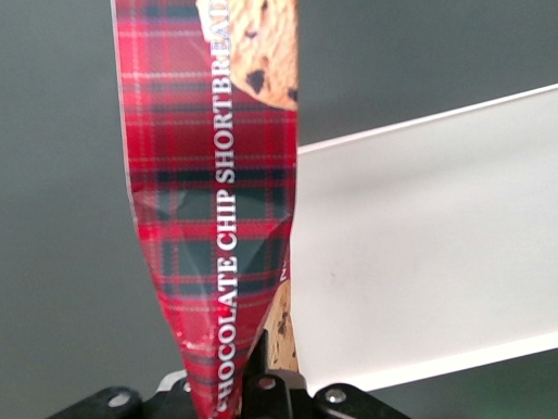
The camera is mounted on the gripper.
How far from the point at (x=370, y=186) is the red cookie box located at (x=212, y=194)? Around 31.4 cm.
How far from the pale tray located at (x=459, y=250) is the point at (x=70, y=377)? Around 42.0 cm.
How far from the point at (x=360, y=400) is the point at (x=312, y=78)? Around 29.7 cm.
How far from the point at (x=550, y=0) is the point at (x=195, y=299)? Around 39.9 cm.
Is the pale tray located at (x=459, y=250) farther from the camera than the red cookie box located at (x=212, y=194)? Yes.
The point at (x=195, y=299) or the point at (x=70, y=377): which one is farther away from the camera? The point at (x=70, y=377).
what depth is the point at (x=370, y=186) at Around 38.7 cm.
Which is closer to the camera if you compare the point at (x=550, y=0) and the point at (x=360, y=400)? The point at (x=360, y=400).
